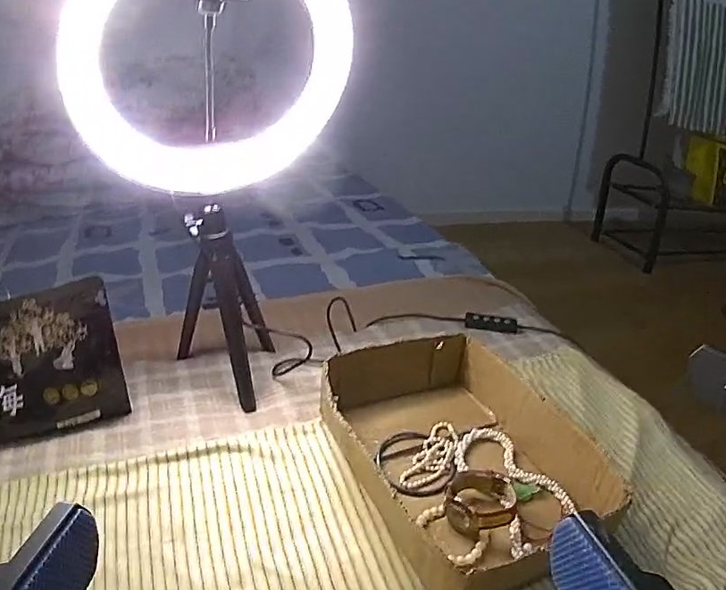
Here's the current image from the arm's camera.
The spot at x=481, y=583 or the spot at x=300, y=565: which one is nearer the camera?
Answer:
the spot at x=481, y=583
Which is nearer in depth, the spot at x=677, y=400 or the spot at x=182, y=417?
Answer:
the spot at x=182, y=417
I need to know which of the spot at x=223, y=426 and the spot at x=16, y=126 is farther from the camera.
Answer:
the spot at x=16, y=126
